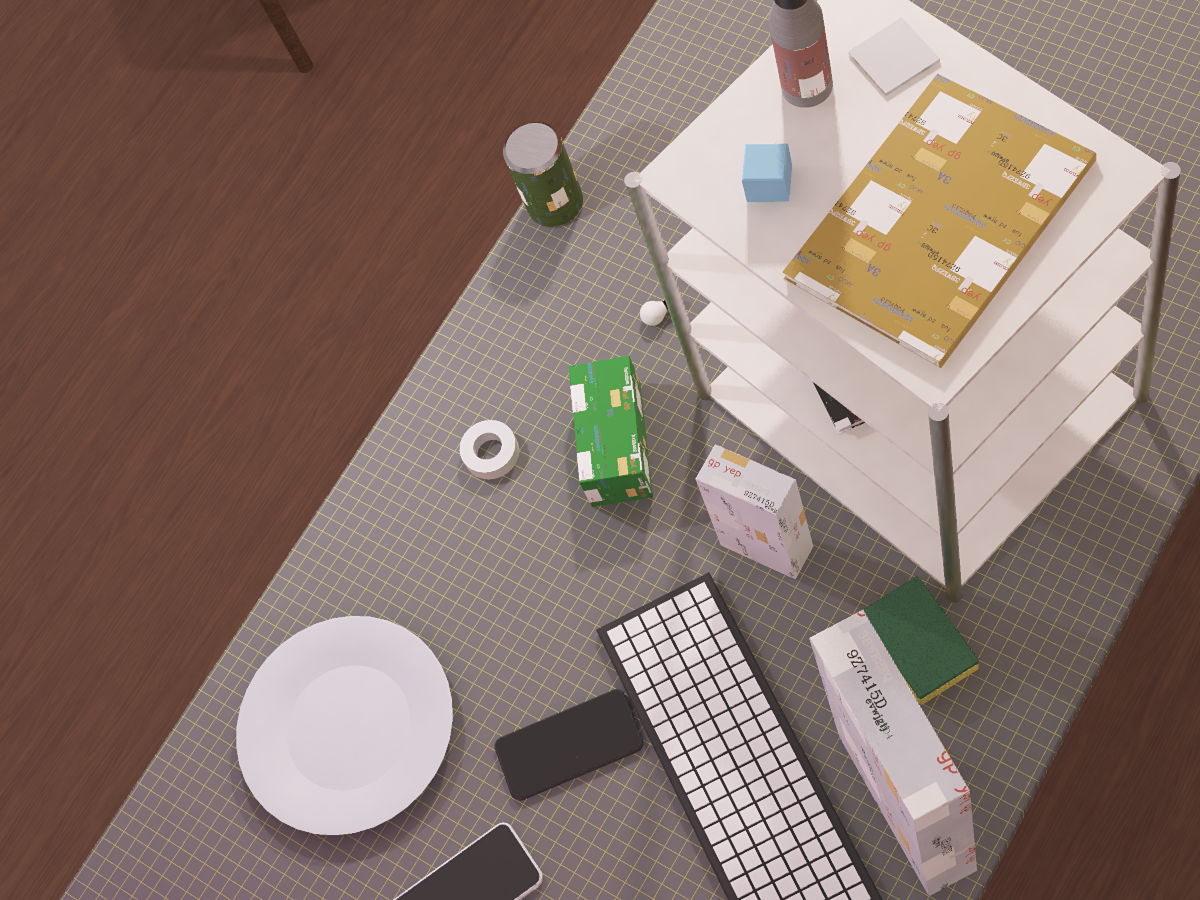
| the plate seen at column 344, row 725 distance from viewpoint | 1.98 m |
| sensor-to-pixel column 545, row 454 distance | 2.07 m |
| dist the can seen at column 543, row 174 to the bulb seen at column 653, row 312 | 0.19 m |
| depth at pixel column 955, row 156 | 1.61 m |
